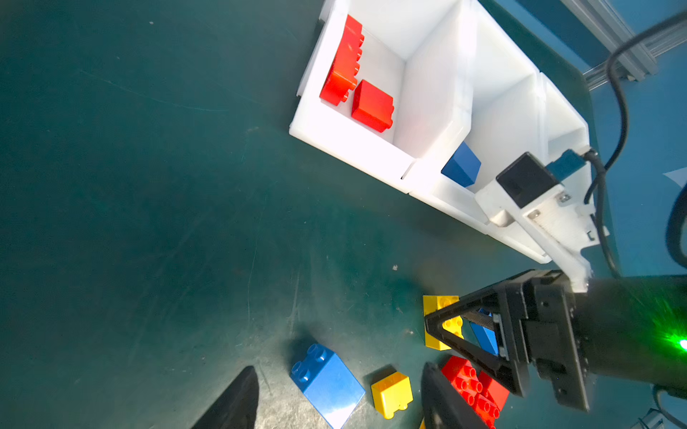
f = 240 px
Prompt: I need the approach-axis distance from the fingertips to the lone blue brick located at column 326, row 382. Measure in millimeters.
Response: 36

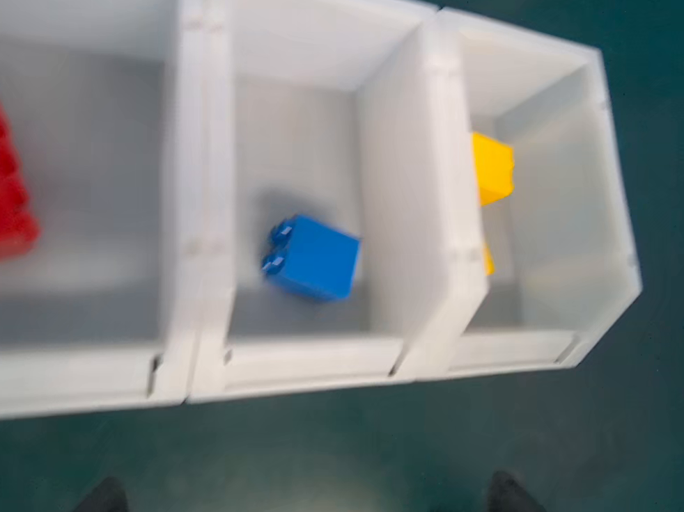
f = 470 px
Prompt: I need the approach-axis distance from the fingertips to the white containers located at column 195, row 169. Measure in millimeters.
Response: 102

